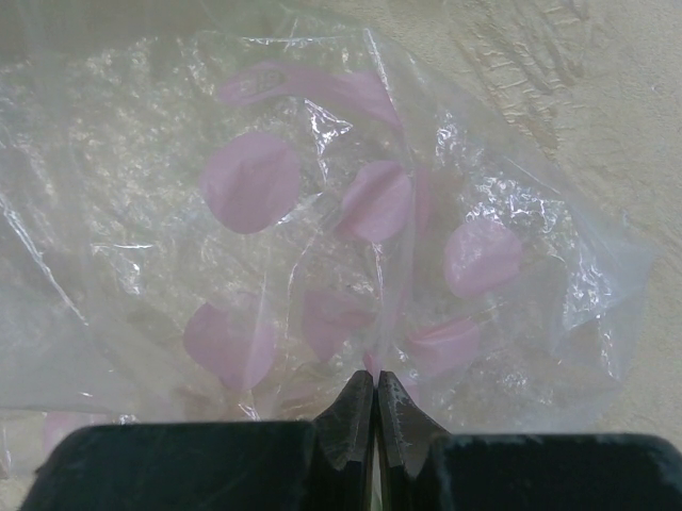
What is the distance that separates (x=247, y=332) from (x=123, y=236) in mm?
63

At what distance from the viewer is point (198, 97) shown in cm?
18.8

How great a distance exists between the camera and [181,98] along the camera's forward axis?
18.9 cm

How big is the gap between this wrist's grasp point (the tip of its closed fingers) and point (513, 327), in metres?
0.077

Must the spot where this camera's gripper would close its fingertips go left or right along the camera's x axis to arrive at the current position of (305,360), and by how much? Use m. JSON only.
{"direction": "left", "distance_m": 0.026}

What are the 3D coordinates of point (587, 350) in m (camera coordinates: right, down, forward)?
(0.108, 0.042, 0.193)

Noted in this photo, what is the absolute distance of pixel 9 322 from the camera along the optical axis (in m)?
0.197

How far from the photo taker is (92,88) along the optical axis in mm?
190

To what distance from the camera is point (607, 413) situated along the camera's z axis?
197 millimetres

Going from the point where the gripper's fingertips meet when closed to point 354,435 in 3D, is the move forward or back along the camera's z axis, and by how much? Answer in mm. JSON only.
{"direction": "back", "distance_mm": 60}

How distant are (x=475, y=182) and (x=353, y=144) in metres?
0.052

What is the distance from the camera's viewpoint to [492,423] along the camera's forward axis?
197 mm

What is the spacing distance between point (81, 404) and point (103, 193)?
0.088 meters

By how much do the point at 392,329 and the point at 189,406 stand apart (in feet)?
0.295

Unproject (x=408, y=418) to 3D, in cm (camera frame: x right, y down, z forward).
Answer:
(1.4, 3.4, 9.3)

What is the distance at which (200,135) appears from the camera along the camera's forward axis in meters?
0.190

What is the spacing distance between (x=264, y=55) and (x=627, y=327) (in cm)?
19.1

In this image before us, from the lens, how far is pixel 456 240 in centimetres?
18.7

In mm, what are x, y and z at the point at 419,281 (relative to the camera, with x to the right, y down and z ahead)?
(33, 11, 189)

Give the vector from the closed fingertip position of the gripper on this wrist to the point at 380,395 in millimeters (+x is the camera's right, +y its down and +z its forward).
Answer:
(-1, -3, -32)

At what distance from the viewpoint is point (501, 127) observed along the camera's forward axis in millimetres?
185

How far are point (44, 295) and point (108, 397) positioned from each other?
49mm
